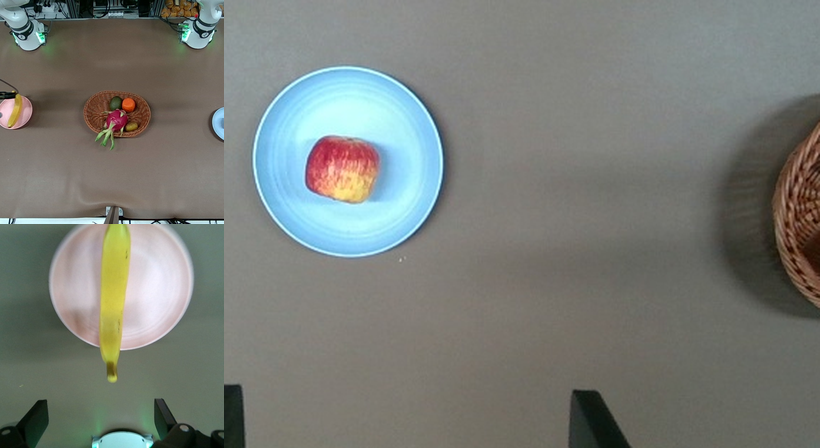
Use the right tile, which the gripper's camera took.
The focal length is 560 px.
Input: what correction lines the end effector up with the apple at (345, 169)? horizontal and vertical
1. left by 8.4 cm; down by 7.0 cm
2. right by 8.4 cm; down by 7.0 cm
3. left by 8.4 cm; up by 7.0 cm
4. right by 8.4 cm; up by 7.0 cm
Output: 3
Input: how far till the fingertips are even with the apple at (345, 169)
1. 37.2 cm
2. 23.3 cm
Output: 1
